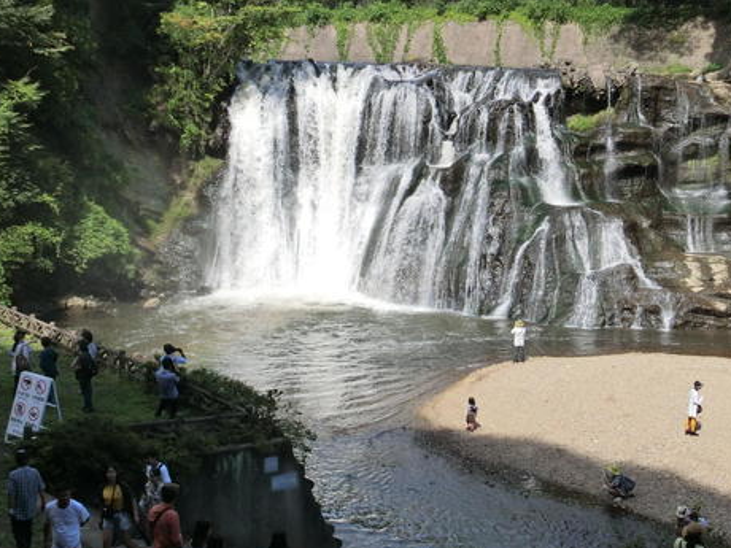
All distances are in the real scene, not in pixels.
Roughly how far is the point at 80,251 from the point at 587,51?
35793 mm

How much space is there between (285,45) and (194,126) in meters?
19.1

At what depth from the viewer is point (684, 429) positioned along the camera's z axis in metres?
23.7

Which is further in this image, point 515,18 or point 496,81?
point 515,18

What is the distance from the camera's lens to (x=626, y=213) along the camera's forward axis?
40519 millimetres

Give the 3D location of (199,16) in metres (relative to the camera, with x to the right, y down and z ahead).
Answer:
(-8.36, -13.02, 47.25)

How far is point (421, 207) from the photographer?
4291 cm

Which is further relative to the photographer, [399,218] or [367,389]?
[399,218]

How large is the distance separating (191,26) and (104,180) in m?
9.75

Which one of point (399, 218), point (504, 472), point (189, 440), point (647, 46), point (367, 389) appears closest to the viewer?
point (189, 440)

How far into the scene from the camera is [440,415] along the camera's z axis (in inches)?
1004

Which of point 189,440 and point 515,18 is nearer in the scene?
point 189,440

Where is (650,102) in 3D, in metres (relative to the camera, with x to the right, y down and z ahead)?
(14.70, -8.85, 46.27)

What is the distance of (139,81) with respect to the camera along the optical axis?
5115cm

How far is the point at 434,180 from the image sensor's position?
43.4 m

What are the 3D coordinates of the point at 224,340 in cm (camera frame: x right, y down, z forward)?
(-517, 248, 3402)

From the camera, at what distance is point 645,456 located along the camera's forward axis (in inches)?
874

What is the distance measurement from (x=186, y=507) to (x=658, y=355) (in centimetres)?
2150

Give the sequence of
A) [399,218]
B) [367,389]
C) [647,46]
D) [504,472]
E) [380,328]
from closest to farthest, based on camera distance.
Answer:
[504,472] → [367,389] → [380,328] → [399,218] → [647,46]

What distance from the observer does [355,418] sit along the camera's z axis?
83.4 ft

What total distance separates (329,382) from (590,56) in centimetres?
3824

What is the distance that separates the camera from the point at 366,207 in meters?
46.0

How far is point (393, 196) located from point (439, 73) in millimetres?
9162
